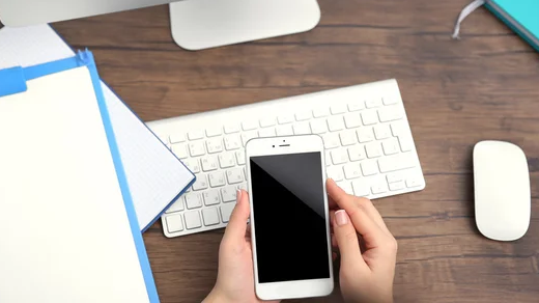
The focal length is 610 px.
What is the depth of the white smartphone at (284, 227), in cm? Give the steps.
Edge pixels: (284, 135), (295, 298)
Actual span parallel to the image plane: about 18.3 cm
Span in pixels = sqrt((295 - 284)^2 + (298 - 135)^2) = 163 px
Depth = focal length * actual span / span in pixels = 610 * 18.3 / 163 = 68.5 cm
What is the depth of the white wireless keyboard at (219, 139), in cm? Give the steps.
Edge pixels: (161, 217), (422, 170)
Actual span parallel to the image plane: about 33.1 cm
Span in pixels = sqrt((422 - 161)^2 + (217 - 170)^2) = 265 px
Depth = focal length * actual span / span in pixels = 610 * 33.1 / 265 = 76.2 cm
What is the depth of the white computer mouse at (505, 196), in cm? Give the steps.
Edge pixels: (500, 141), (504, 241)
Actual span parallel to the image plane: about 12.2 cm
Span in pixels = sqrt((504 - 500)^2 + (241 - 141)^2) = 100 px
Depth = focal length * actual span / span in pixels = 610 * 12.2 / 100 = 74.4 cm
